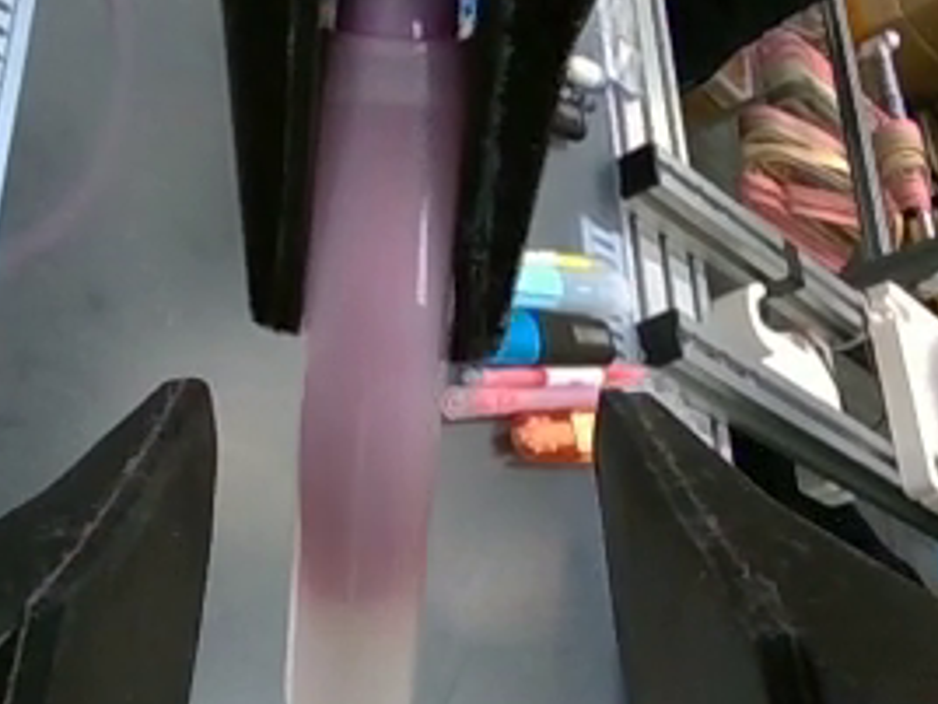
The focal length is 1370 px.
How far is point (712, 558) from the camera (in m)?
0.091
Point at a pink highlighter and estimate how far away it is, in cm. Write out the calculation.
Position in the image: (376, 295)
Edges: (308, 254), (451, 263)
Span in pixels = √((451 − 308)² + (263 − 254)²) = 143 px
Physical span ≈ 1.4 cm
Distance from the camera = focal length × physical span ÷ span in pixels = 1370 × 1.4 ÷ 143 = 13.4 cm
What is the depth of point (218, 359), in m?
0.504
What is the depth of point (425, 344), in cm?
13.1
